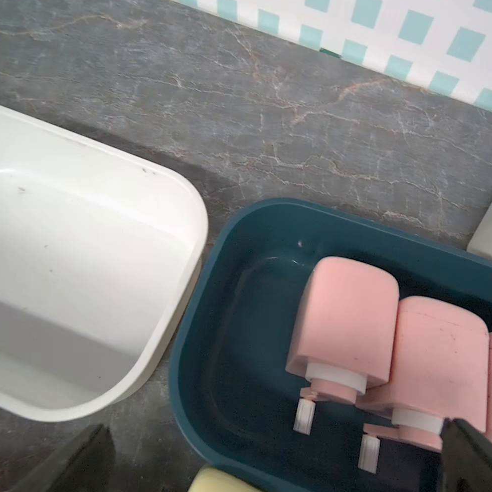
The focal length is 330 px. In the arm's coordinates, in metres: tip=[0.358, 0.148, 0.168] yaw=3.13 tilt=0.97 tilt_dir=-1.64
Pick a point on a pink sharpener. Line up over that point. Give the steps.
Pink sharpener: pixel (435, 388)
Spot straight below the gripper: (254, 453)
Error right in the image ≈ 0.095 m
Error up in the image ≈ 0.030 m
Image right, in the arm's axes = (cos(yaw), sin(yaw)) = (cos(3.13), sin(3.13)) = (-1.000, 0.012)
Image up, in the arm's axes = (-sin(yaw), cos(yaw)) = (-0.012, -1.000)
Move = error right * image right + error up * image up = 0.095 * (-1.000, 0.012) + 0.030 * (-0.012, -1.000) = (-0.095, -0.029) m
New position = tip + move = (0.358, 0.148) + (-0.095, -0.029) = (0.263, 0.119) m
Distance to move = sqrt((-0.095)^2 + (-0.029)^2) = 0.099 m
Already lined up (within 0.02 m)? 0.099 >= 0.02, so no
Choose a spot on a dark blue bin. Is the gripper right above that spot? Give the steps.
Dark blue bin: pixel (232, 386)
Spot straight below the gripper: (254, 453)
Error right in the image ≈ -0.018 m
Error up in the image ≈ 0.040 m
Image right, in the arm's axes = (cos(yaw), sin(yaw)) = (cos(3.13), sin(3.13)) = (-1.000, 0.012)
Image up, in the arm's axes = (-sin(yaw), cos(yaw)) = (-0.012, -1.000)
Move = error right * image right + error up * image up = -0.018 * (-1.000, 0.012) + 0.040 * (-0.012, -1.000) = (0.018, -0.040) m
New position = tip + move = (0.358, 0.148) + (0.018, -0.040) = (0.376, 0.108) m
Distance to move = sqrt(0.018^2 + (-0.040)^2) = 0.044 m
Lined up (within 0.02 m)? 0.044 >= 0.02, so no
